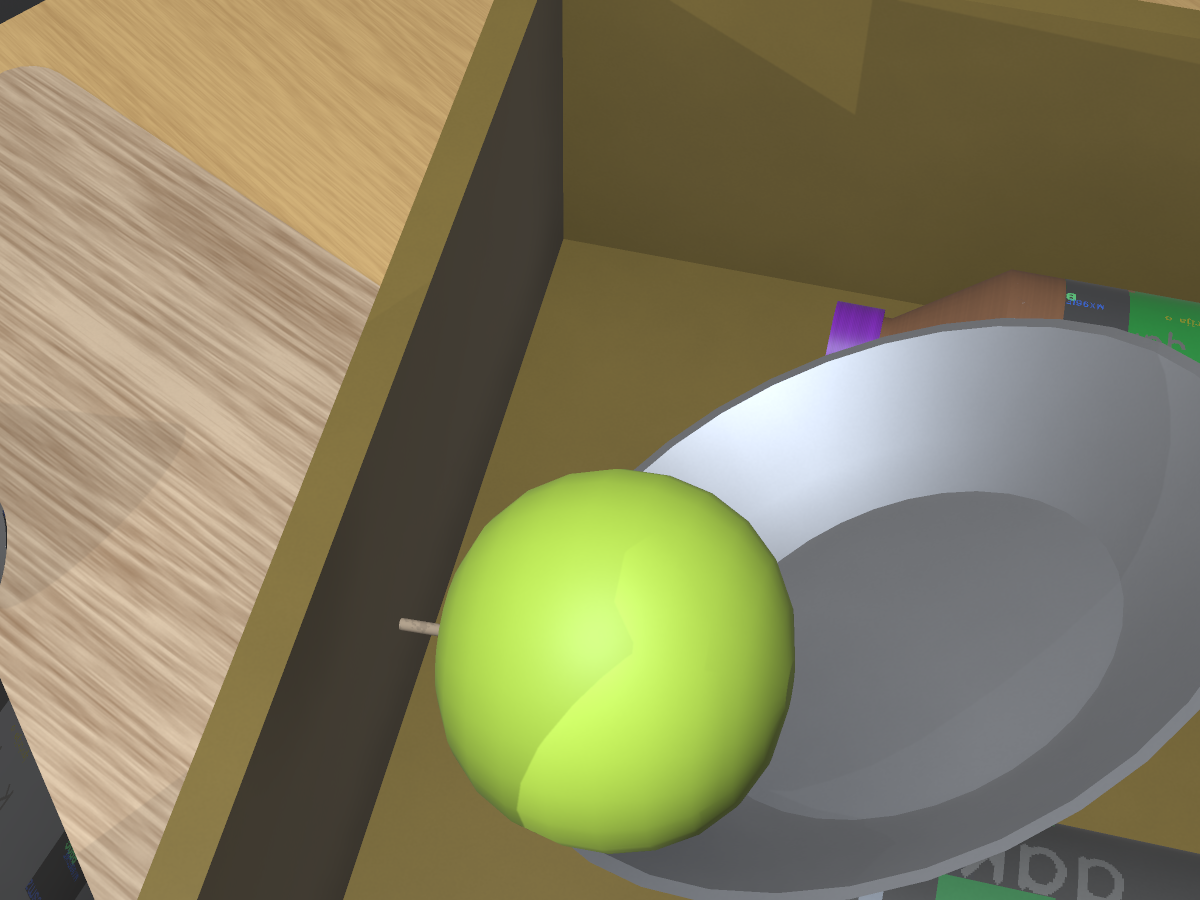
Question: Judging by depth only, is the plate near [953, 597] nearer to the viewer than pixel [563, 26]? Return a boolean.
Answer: true

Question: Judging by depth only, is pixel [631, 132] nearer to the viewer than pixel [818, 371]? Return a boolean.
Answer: false

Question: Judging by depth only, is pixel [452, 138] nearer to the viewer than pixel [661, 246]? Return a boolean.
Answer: true

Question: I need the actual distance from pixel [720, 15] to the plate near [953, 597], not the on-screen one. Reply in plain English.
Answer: The estimated distance from the plate near [953, 597] to pixel [720, 15] is 0.181 metres.

